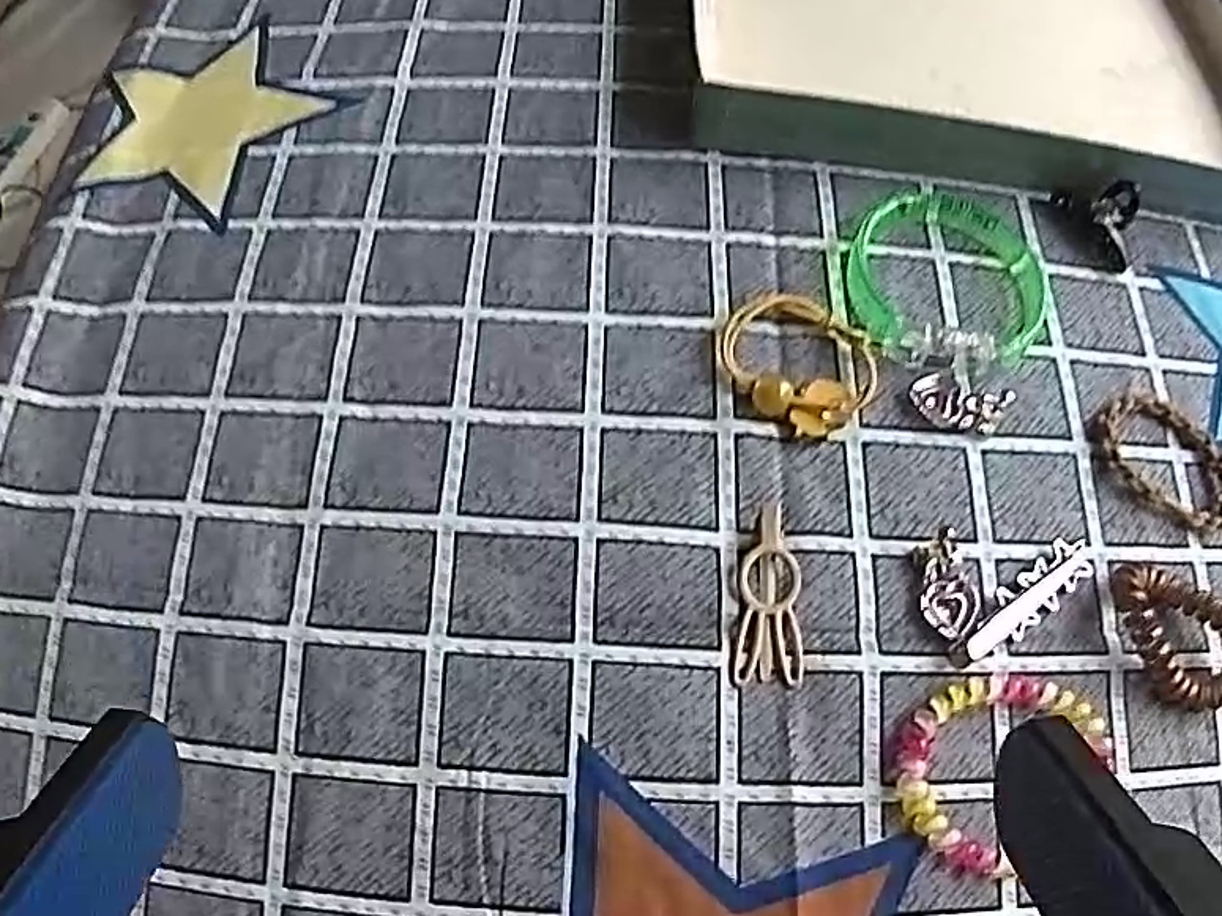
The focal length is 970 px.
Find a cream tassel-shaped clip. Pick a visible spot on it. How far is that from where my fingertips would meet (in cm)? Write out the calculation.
Where the fingertips would meet: at (579, 692), depth ~ 13.1 cm
Cream tassel-shaped clip: at (767, 598), depth ~ 28.3 cm
Forward = object depth - fingertip depth = 28.3 - 13.1 = 15.2 cm
Right of the fingertips ~ 5.5 cm
Down from the fingertips ~ 1.2 cm
Straight-line distance = sqrt(forward**2 + right**2 + down**2) = sqrt(15.2**2 + 5.5**2 + 1.2**2) = 16.2 cm
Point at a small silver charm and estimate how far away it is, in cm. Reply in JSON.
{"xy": [957, 401], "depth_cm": 31.0}
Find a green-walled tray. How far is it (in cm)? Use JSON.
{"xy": [981, 142], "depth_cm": 34.1}
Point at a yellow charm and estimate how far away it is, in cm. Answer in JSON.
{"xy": [798, 369], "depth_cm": 32.2}
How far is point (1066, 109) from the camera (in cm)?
38.1
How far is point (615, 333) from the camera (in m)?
0.327
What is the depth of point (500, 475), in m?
0.303
